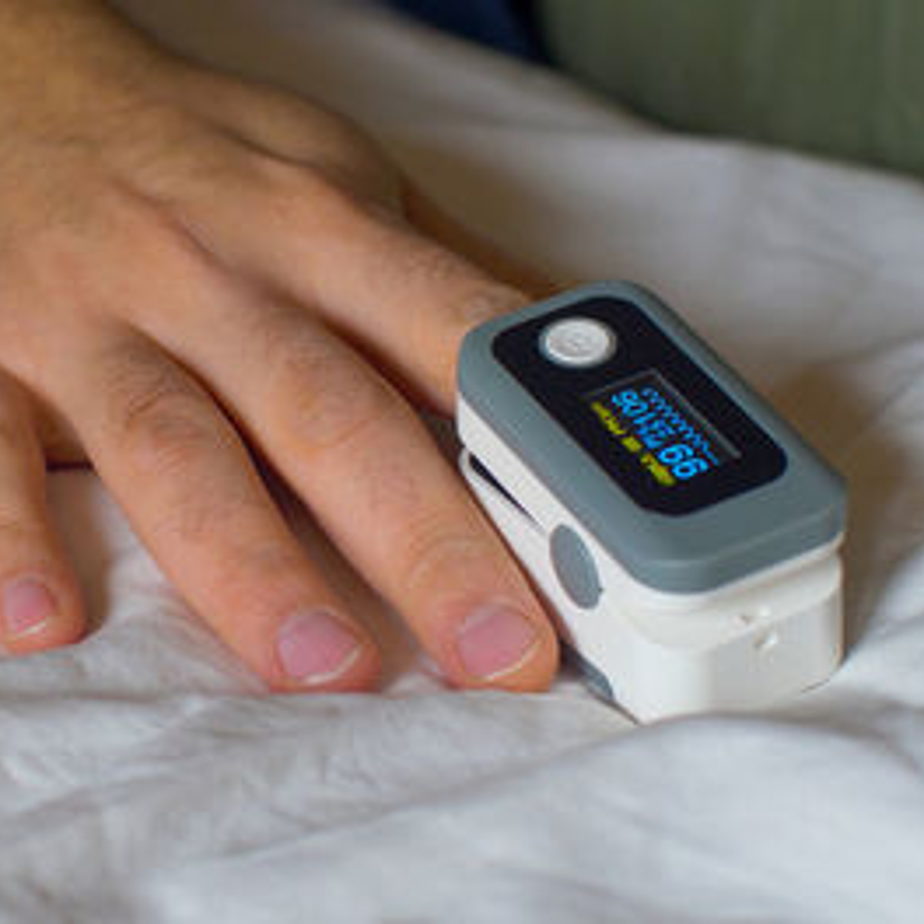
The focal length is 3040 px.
the digital display range from camera: 15.3 inches
camera depth of the pulse oximeter seen at (652, 502): 14.9 inches
width of the pulse oximeter seen at (652, 502): 1.5 inches
length of the pulse oximeter seen at (652, 502): 2.3 inches
object width the digital display: 0.4 inches
